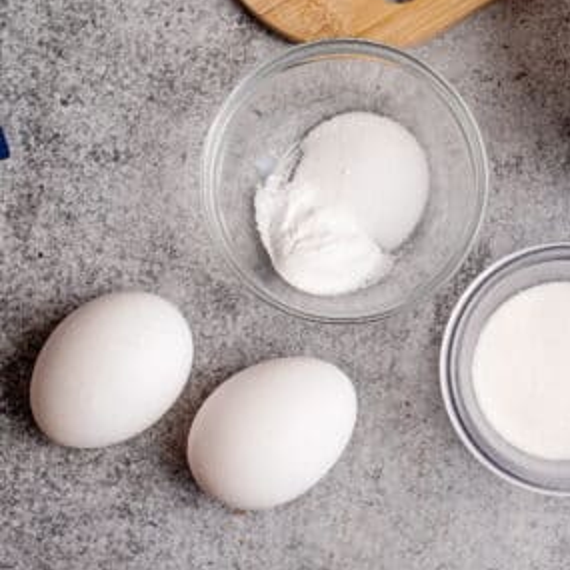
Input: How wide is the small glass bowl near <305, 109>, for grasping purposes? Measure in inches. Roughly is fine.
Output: 4 inches
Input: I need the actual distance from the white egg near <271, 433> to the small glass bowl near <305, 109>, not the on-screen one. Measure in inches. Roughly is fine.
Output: 5 inches
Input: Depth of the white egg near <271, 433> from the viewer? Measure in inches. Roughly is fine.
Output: 29 inches
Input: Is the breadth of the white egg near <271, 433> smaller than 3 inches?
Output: Yes
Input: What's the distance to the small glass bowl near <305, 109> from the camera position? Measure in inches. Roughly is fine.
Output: 31 inches
